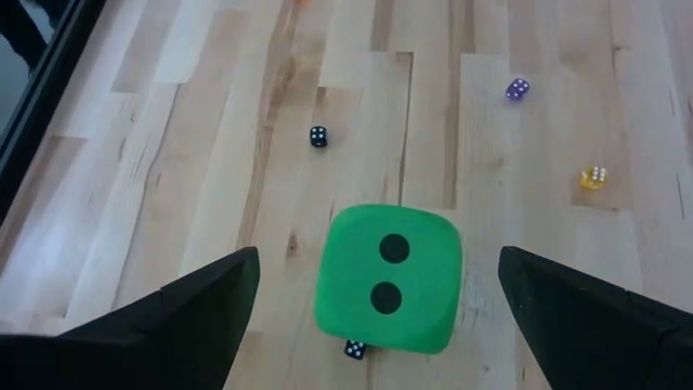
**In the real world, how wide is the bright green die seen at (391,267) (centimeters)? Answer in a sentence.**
From the image, the width of the bright green die seen at (391,267) is estimated at 7.6 cm.

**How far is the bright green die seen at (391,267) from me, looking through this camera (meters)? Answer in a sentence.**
The camera sees the bright green die seen at (391,267) at a depth of 0.192 m.

